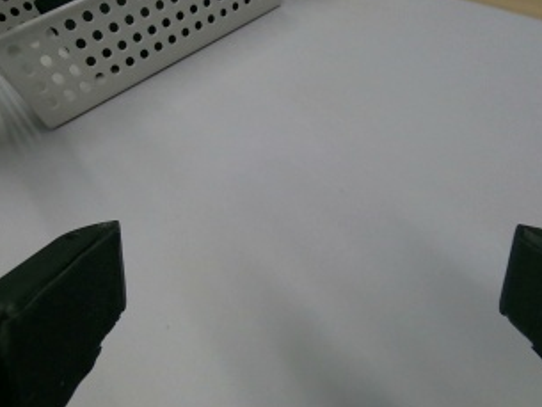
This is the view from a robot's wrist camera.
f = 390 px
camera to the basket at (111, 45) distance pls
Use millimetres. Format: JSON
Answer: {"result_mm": 322}
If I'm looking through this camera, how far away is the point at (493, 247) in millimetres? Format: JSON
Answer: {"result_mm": 194}
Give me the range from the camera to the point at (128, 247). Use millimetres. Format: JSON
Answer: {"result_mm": 237}
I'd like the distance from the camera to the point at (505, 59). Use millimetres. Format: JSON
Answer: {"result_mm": 288}
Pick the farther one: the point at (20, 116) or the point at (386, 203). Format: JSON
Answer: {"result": "point at (20, 116)"}
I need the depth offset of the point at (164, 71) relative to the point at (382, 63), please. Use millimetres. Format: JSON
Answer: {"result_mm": 52}
